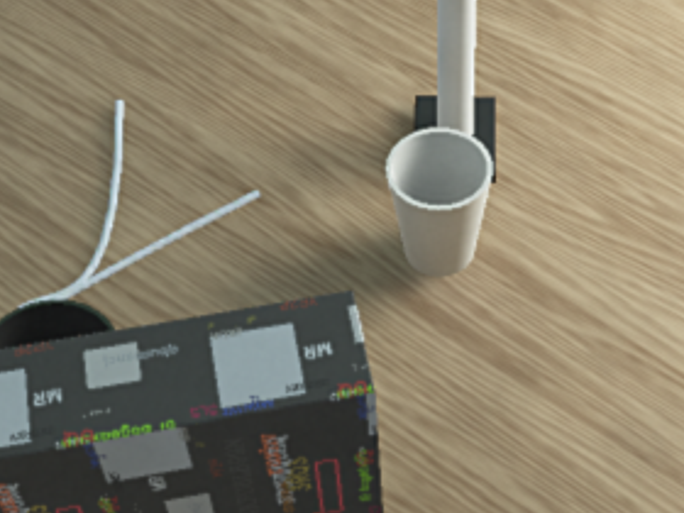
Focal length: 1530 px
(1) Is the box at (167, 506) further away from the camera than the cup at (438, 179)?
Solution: no
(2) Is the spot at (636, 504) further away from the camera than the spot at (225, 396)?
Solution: yes
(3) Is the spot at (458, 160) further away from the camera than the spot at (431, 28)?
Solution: no
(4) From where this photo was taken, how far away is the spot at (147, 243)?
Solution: 109.0 cm
